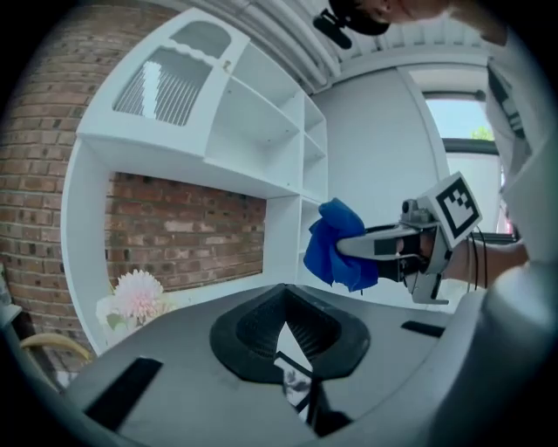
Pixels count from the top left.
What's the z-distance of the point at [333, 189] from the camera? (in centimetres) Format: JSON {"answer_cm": 107.8}
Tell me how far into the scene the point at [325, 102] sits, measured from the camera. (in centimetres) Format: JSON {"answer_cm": 110.4}
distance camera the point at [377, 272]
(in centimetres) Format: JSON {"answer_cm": 15.6}
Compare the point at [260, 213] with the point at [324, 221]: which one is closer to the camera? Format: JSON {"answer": "point at [324, 221]"}
